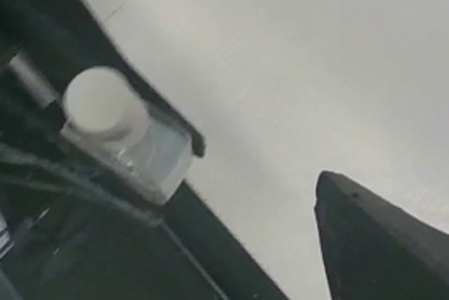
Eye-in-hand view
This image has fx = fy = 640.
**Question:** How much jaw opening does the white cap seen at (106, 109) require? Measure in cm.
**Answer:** 1.6 cm

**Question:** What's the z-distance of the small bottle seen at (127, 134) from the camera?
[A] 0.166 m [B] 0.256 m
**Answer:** [A] 0.166 m

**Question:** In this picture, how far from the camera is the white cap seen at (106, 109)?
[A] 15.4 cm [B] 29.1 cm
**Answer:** [A] 15.4 cm

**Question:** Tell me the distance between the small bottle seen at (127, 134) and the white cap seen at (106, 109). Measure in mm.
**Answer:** 14 mm

